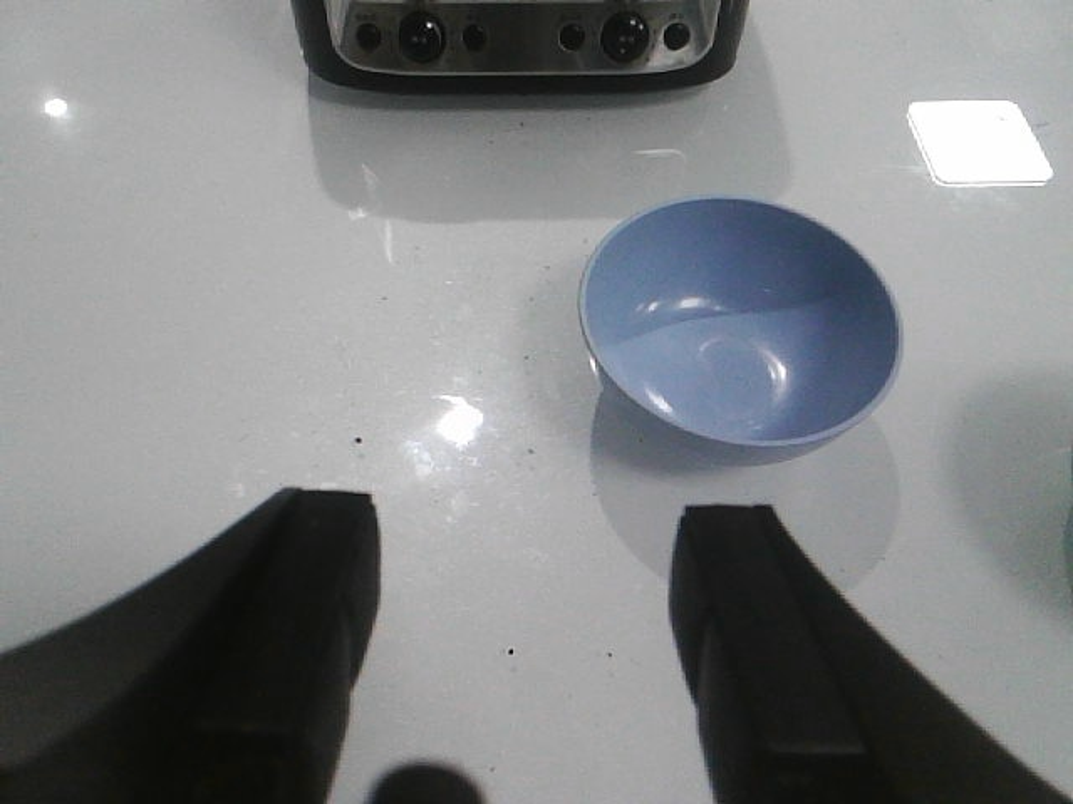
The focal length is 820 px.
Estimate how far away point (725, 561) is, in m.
0.10
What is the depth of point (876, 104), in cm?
51.5
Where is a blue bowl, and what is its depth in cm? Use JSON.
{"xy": [735, 317], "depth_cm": 40.6}
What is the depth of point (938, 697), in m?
0.08
